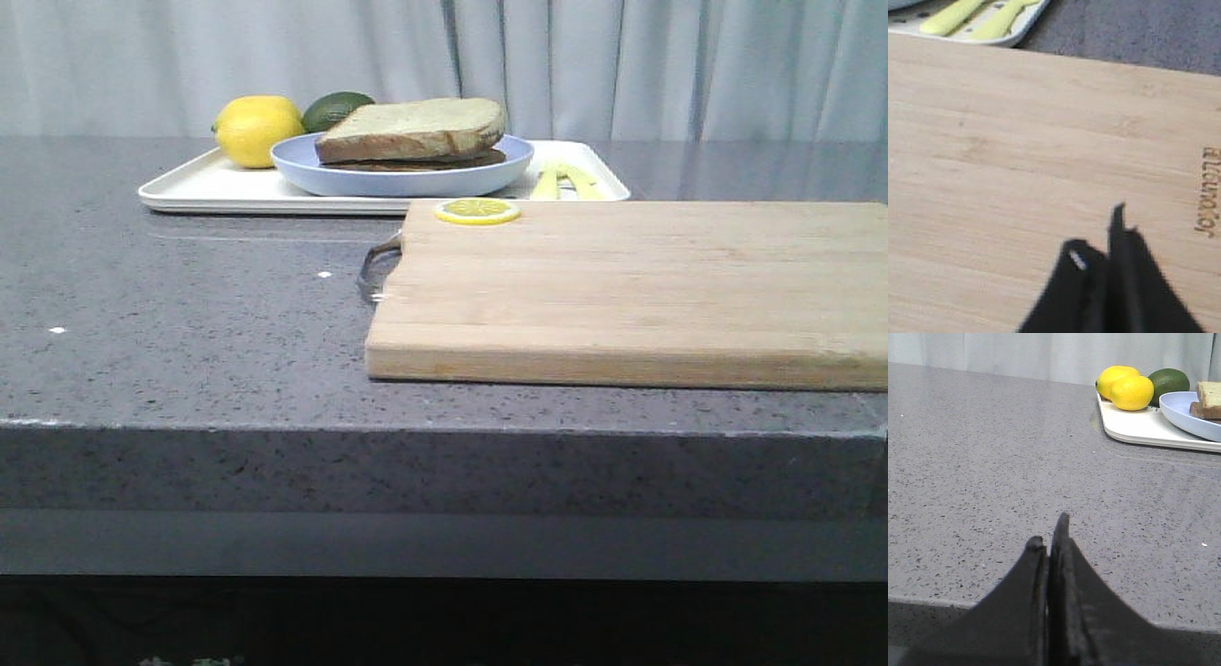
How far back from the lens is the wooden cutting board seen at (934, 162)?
About 33.2 cm from the camera.
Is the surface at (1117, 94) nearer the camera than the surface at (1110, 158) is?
No.
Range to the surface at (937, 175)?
It's 32.4 cm away.
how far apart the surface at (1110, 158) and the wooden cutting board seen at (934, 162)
~8.7 cm
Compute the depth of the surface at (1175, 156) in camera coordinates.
33.9 cm or so.
